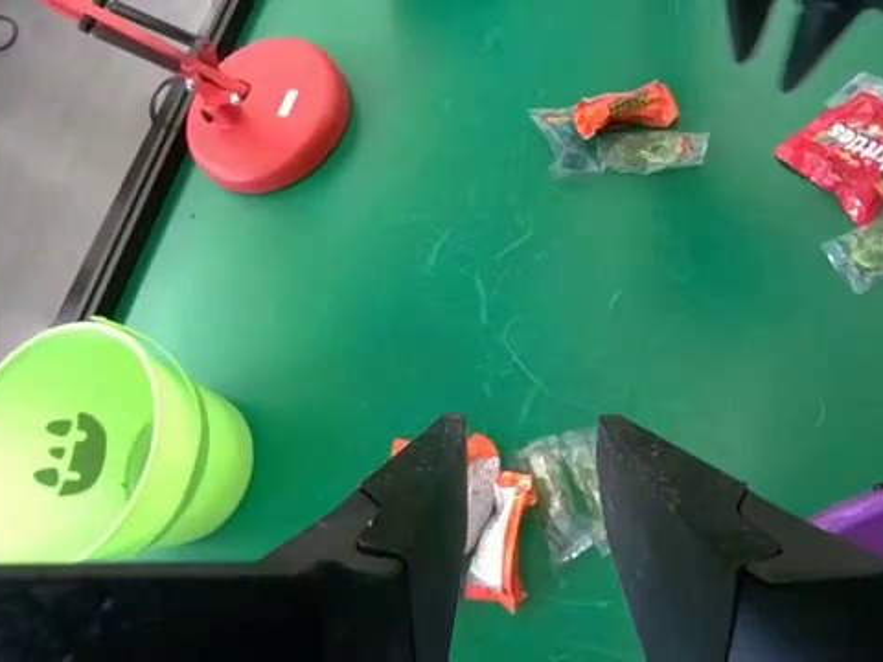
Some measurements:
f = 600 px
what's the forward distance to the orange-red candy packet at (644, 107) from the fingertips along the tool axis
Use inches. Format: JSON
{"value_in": 14.5}
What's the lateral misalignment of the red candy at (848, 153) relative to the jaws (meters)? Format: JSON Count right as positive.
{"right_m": 0.230}
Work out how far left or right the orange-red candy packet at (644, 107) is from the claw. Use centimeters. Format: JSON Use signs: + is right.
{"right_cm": 10.9}
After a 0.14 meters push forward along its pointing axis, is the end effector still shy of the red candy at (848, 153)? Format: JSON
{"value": true}
